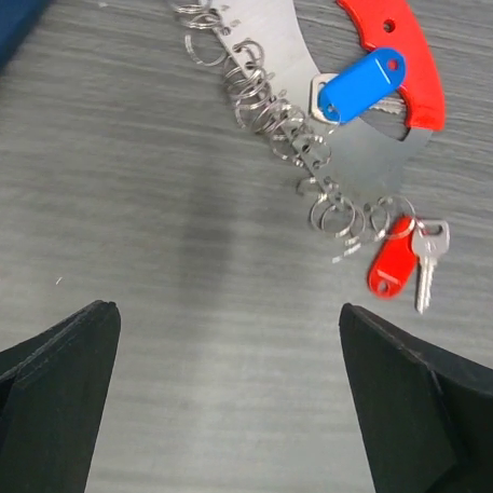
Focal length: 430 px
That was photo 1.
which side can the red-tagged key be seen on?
right
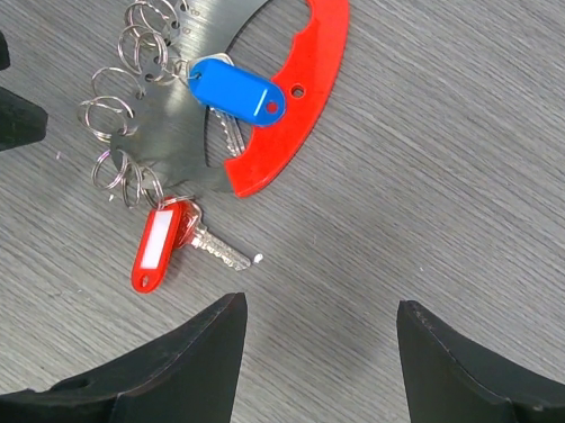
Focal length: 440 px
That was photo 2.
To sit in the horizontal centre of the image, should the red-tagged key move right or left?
right
